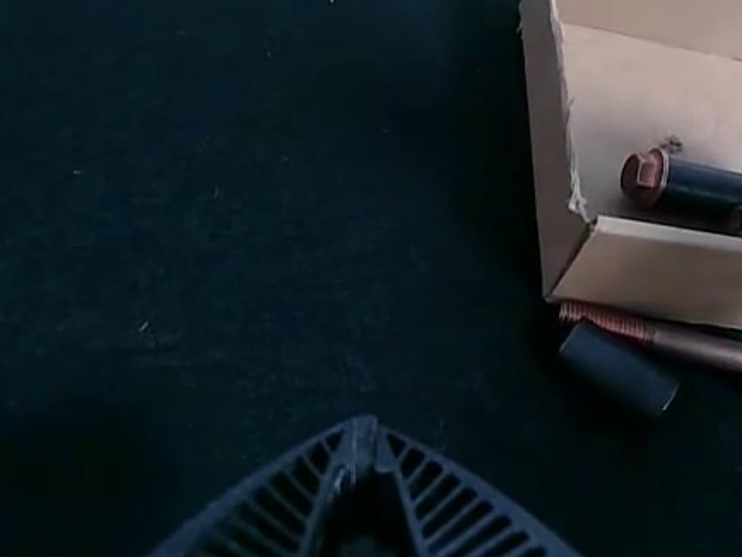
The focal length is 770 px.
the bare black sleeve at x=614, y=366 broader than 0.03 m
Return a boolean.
false
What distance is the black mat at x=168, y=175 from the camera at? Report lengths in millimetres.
230 mm
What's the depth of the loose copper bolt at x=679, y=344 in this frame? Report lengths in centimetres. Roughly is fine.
23 cm
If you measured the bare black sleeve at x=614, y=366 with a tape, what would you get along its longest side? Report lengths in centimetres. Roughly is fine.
3 cm
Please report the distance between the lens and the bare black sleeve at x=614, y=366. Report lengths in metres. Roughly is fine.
0.21 m
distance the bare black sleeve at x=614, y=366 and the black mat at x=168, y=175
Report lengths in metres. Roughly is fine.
0.14 m
